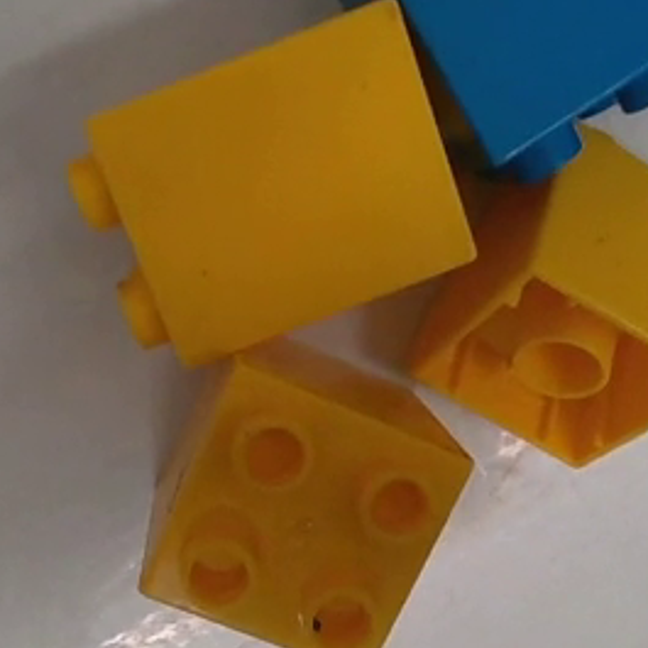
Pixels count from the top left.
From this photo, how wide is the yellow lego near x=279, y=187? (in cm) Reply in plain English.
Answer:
The span of the yellow lego near x=279, y=187 from edge to edge is 3.7 cm.
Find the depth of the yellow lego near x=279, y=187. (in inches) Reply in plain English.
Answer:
Along the camera's viewing axis, the yellow lego near x=279, y=187 is 4.4 in out.
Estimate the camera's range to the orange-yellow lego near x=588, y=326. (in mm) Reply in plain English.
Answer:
Relative to the camera, the orange-yellow lego near x=588, y=326 sits at a depth of 126 mm.
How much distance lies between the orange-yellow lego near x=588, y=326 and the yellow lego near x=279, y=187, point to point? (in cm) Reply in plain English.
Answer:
The distance of the orange-yellow lego near x=588, y=326 from the yellow lego near x=279, y=187 is about 4.6 cm.
